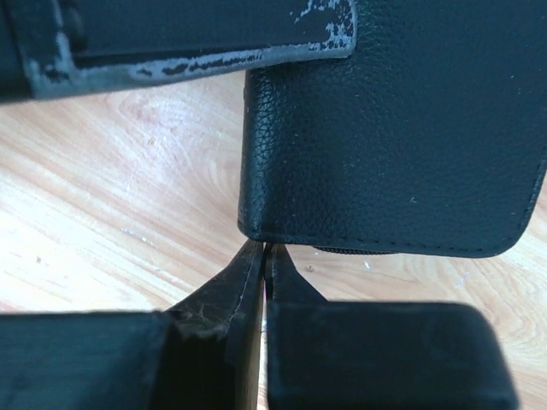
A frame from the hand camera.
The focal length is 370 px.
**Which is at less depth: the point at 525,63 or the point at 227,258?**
Comparing the point at 525,63 with the point at 227,258, the nearer to the camera is the point at 525,63.

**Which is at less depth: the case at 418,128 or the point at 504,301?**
Comparing the case at 418,128 with the point at 504,301, the nearer to the camera is the case at 418,128.

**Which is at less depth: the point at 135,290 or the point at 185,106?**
Comparing the point at 135,290 with the point at 185,106, the nearer to the camera is the point at 185,106.

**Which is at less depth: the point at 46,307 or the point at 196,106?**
Comparing the point at 46,307 with the point at 196,106, the nearer to the camera is the point at 196,106.

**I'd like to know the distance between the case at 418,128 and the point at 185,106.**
The 3D distance between the case at 418,128 and the point at 185,106 comes to 0.094 m.

